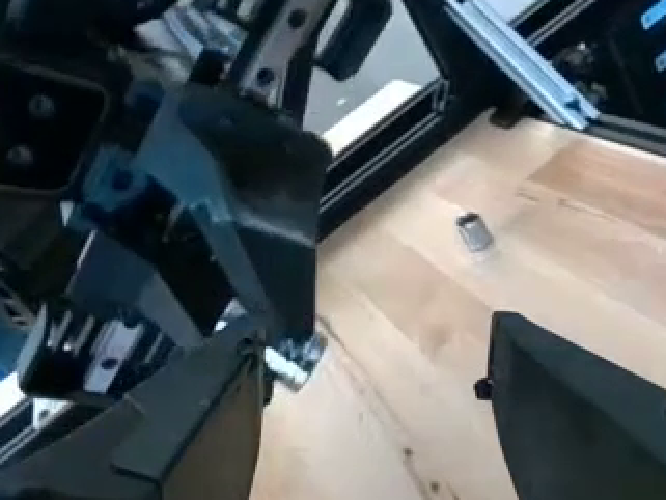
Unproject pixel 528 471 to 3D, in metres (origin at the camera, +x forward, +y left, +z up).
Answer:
(0.092, -0.026, -0.030)

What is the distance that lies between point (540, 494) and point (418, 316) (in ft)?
1.07

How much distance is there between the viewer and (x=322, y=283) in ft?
1.63

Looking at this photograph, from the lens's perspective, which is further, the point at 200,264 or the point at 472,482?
the point at 472,482

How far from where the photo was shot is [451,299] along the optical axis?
408 millimetres

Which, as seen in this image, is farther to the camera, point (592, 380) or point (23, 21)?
point (23, 21)

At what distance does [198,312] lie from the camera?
18.9cm

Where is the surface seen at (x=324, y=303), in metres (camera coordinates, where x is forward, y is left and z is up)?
(0.476, 0.006, -0.038)

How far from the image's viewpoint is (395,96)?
669 mm

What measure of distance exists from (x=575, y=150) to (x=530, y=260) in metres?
0.10

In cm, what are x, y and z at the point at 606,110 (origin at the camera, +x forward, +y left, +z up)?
(58.8, -24.0, 12.2)

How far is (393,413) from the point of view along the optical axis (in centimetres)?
36.4

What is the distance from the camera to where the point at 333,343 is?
17.26 inches

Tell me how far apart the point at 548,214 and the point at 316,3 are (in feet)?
0.86

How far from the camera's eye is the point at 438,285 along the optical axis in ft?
1.39

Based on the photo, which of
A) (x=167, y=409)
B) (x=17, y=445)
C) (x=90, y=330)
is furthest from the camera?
(x=17, y=445)

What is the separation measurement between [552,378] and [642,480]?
1.8 cm

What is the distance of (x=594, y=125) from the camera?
46.1 cm

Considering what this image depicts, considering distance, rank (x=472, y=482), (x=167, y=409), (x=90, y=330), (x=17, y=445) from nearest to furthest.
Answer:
(x=167, y=409), (x=90, y=330), (x=472, y=482), (x=17, y=445)

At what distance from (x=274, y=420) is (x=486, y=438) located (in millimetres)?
142

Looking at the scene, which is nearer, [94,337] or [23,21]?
[23,21]

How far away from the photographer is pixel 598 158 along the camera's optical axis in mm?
431

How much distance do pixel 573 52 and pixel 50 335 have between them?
1.612ft
